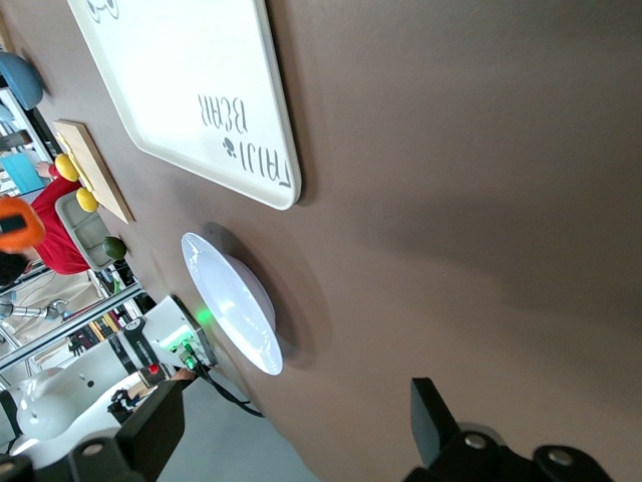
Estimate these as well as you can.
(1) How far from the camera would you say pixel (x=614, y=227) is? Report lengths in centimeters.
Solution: It's roughly 15.0 cm from the lens.
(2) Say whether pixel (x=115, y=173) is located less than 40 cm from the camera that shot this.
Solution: No
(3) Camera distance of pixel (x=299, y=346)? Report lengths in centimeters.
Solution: Around 48.9 cm.
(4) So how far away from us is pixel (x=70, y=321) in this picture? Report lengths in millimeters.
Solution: 1486 mm, roughly.
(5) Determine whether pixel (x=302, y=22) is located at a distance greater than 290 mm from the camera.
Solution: No
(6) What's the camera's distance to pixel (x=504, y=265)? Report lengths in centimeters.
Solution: That's 19.8 cm.
